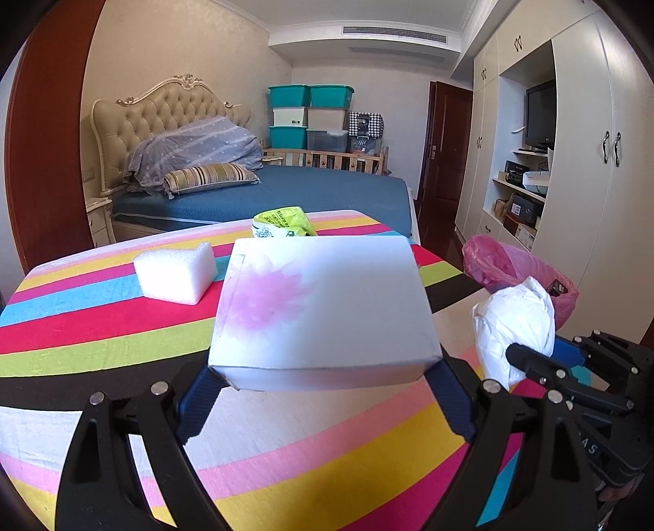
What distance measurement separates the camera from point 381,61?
2.96 m

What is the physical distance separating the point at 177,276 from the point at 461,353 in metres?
0.30

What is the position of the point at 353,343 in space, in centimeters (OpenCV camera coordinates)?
(0.9, 2.7, 8.8)

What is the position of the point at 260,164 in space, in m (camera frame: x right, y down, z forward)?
(-0.635, -1.001, 2.212)

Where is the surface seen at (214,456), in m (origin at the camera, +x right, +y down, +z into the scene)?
(-0.073, 0.122, 0.118)

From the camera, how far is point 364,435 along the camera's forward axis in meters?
0.14

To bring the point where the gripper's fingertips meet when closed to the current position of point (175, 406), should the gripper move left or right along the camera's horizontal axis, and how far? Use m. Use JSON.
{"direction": "left", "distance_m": 0.050}

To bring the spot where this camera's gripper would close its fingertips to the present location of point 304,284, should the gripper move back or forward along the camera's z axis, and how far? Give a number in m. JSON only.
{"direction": "back", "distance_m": 0.027}

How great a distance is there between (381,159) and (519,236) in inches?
89.04

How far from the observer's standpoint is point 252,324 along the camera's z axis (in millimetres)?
92

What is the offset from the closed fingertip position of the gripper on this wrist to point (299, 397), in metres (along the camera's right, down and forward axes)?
(-0.020, 0.061, 0.040)

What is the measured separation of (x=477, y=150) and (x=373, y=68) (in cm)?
238.7

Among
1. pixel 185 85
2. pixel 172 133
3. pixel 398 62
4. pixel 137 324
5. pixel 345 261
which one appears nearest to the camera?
pixel 345 261

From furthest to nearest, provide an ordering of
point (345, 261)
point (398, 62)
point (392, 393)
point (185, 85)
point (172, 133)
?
point (398, 62), point (185, 85), point (172, 133), point (392, 393), point (345, 261)

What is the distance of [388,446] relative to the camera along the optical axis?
0.448ft

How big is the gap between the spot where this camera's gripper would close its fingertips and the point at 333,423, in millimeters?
76

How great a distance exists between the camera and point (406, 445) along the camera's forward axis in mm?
137

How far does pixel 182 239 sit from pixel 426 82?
4.26 metres

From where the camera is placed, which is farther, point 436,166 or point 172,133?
point 436,166

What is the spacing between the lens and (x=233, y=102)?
93.77 inches

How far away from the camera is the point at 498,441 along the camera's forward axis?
44 mm

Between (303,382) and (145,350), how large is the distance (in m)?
0.19

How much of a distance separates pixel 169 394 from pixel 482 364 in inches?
7.20

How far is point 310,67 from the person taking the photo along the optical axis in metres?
3.30

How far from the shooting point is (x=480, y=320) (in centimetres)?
15.2

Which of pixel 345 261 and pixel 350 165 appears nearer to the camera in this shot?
pixel 345 261

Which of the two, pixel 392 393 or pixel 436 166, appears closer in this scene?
pixel 392 393
